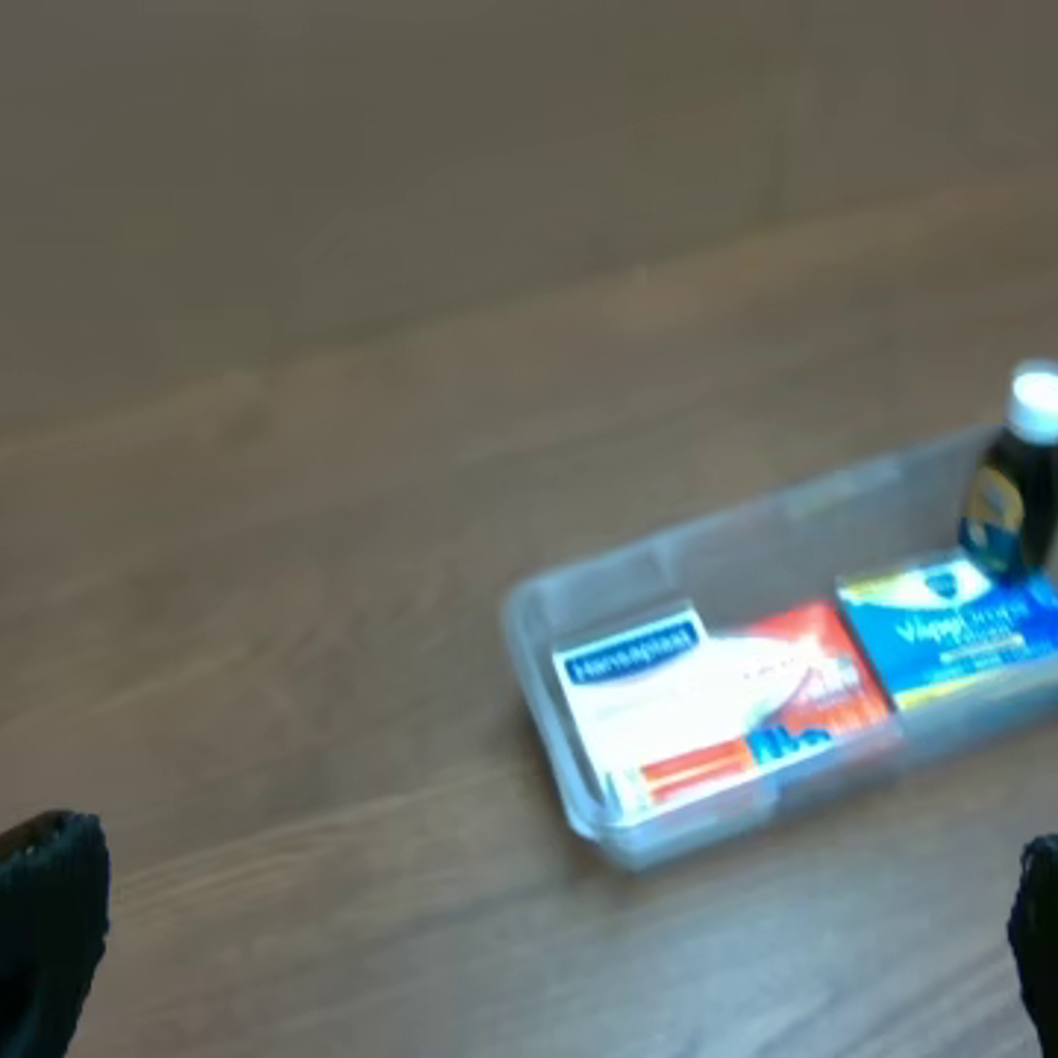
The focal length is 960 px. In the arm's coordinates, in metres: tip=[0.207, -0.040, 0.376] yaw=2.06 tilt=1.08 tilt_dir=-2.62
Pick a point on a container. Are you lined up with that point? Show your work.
Container: at (750, 559)
Spot straight below the gripper: below the image
Error right in the image: about 0.086 m
Error up in the image: about 0.266 m
Image right, in the arm's axes = (cos(yaw), sin(yaw)) = (cos(2.06), sin(2.06)) = (-0.470, 0.883)
Image up, in the arm's axes = (-sin(yaw), cos(yaw)) = (-0.883, -0.470)
Move = error right * image right + error up * image up = 0.086 * (-0.470, 0.883) + 0.266 * (-0.883, -0.470) = (-0.275, -0.049) m
Goal = tip + move = (0.207, -0.040) + (-0.275, -0.049) = (-0.068, -0.089) m
Length of the move = sqrt((-0.275)^2 + (-0.049)^2) = 0.279 m
Lined up (within 0.02 m)? 0.279 >= 0.02, so no
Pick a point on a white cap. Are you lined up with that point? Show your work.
White cap: at (1044, 398)
Spot straight below the gripper: below the image
Error right in the image: about 0.220 m
Error up in the image: about 0.295 m
Image right, in the arm's axes = (cos(yaw), sin(yaw)) = (cos(2.06), sin(2.06)) = (-0.470, 0.883)
Image up, in the arm's axes = (-sin(yaw), cos(yaw)) = (-0.883, -0.470)
Move = error right * image right + error up * image up = 0.220 * (-0.470, 0.883) + 0.295 * (-0.883, -0.470) = (-0.364, 0.056) m
Goal = tip + move = (0.207, -0.040) + (-0.364, 0.056) = (-0.157, 0.016) m
Length of the move = sqrt((-0.364)^2 + 0.056^2) = 0.368 m
Lined up (within 0.02 m)? 0.368 >= 0.02, so no
